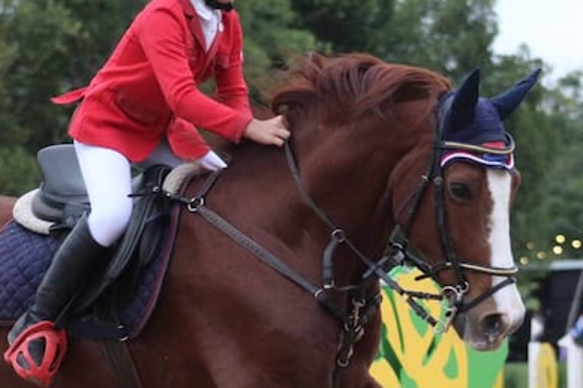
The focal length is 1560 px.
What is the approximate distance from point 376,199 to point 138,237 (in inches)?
33.9

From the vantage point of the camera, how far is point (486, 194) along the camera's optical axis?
5.11 metres

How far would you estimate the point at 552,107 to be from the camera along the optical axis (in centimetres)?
7709

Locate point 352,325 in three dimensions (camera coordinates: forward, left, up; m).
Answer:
(5.37, -0.21, -0.45)

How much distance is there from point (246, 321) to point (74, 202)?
1.00 metres

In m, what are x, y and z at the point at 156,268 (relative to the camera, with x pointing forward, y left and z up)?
(5.57, 0.48, -0.27)

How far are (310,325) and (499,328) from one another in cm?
68

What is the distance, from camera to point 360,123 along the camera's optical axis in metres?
5.53

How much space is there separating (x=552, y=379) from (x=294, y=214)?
32.2 feet

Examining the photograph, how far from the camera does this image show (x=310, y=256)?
214 inches

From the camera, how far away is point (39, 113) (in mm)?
33470

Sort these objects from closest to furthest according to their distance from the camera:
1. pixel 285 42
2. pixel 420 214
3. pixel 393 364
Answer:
pixel 420 214, pixel 393 364, pixel 285 42

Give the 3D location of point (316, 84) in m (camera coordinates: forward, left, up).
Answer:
(5.71, -0.09, 0.40)

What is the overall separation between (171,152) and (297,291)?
96 cm

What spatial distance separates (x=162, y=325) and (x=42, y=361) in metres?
0.45

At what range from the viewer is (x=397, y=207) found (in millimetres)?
5365

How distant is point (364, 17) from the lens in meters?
40.4

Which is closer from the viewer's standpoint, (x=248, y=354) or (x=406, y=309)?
(x=248, y=354)

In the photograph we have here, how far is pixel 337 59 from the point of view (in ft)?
18.9

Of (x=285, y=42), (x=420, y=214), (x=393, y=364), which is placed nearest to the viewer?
(x=420, y=214)

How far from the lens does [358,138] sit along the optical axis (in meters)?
5.52

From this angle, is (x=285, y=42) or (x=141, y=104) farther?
(x=285, y=42)
